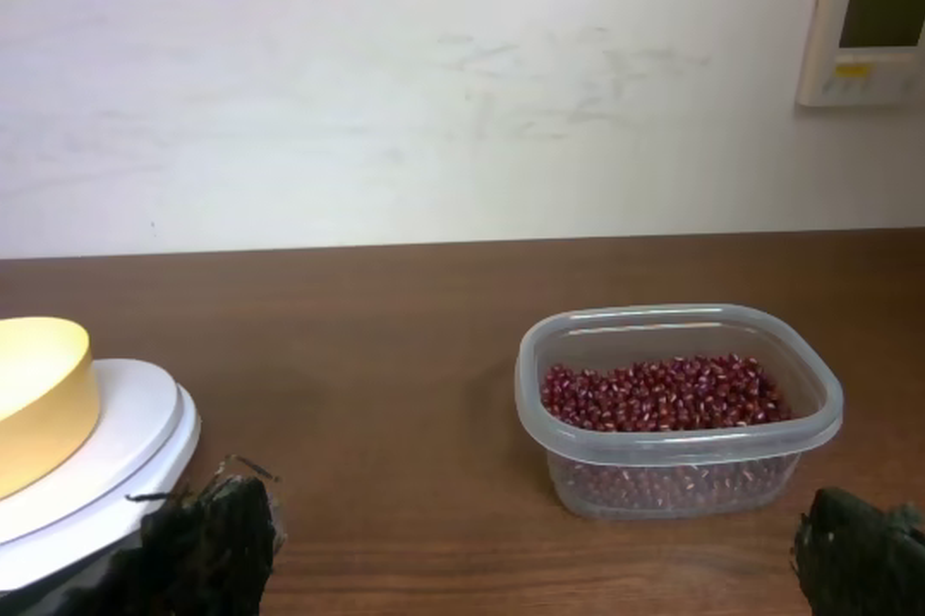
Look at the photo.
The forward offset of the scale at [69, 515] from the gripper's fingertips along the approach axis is 12.9 cm.
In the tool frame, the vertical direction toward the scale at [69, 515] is down.
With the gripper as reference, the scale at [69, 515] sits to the left.
